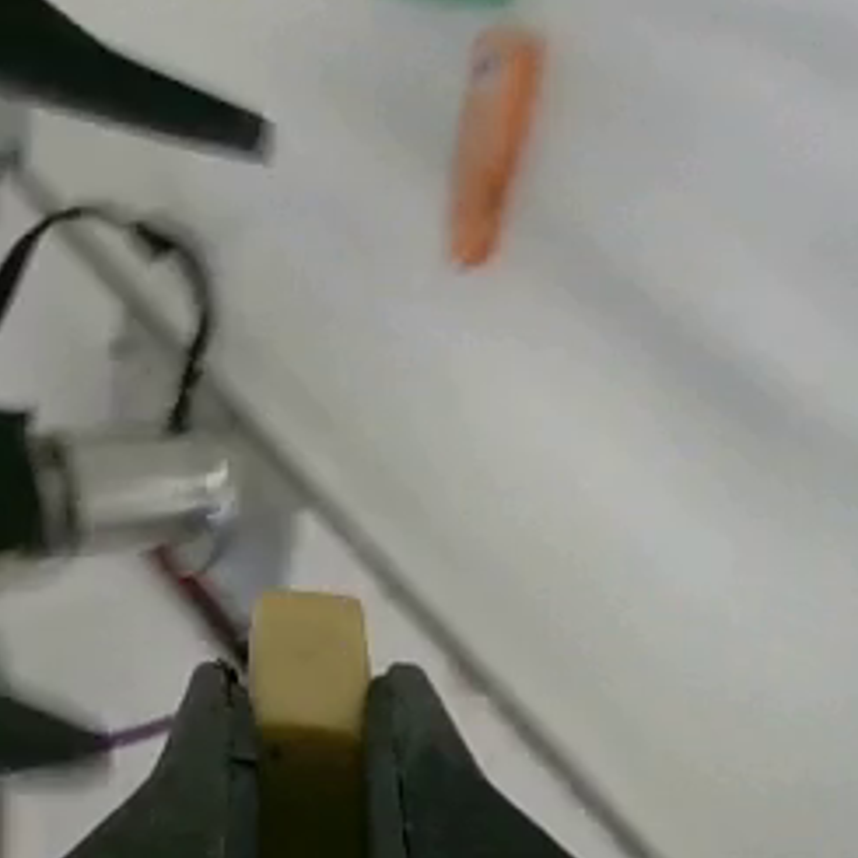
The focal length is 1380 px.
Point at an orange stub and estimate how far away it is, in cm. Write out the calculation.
Location: (509, 54)
Edge pixels: (471, 269), (514, 31)
Apparent size = sqrt((514 - 471)**2 + (269 - 31)**2) = 242 px
Real size ~ 8.4 cm
Distance from the camera = focal length * real size / apparent size = 1380 * 8.4 / 242 = 47.9 cm
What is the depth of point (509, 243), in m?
0.495
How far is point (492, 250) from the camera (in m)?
0.502
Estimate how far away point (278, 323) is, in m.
0.637
